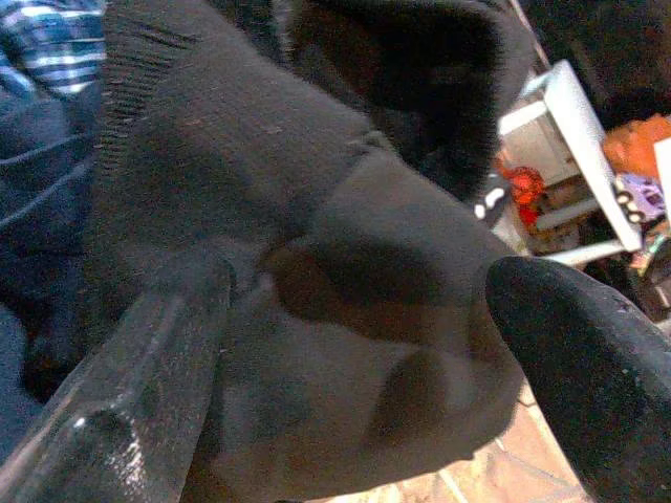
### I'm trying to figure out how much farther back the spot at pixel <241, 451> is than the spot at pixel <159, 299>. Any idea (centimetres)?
4.2 centimeters

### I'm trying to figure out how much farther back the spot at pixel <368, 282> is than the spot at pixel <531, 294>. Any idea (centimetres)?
3.2 centimeters

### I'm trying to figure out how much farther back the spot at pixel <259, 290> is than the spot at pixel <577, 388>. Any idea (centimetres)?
3.7 centimeters

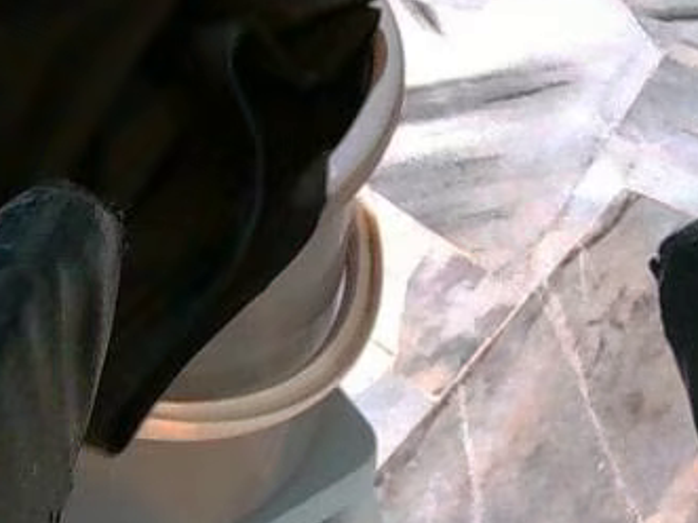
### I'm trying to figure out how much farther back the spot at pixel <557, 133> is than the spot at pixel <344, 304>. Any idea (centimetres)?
71.4 centimeters

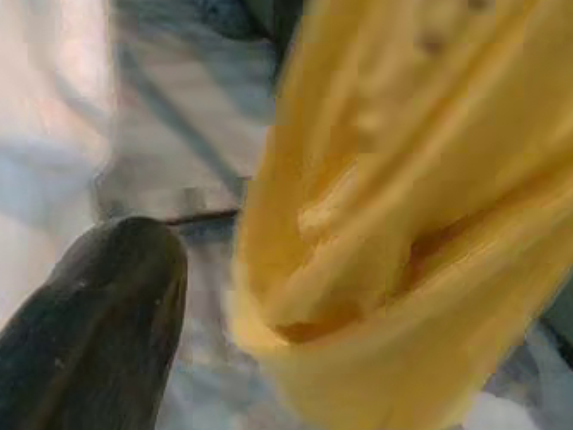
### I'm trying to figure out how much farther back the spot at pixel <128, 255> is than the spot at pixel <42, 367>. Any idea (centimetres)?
2.2 centimeters

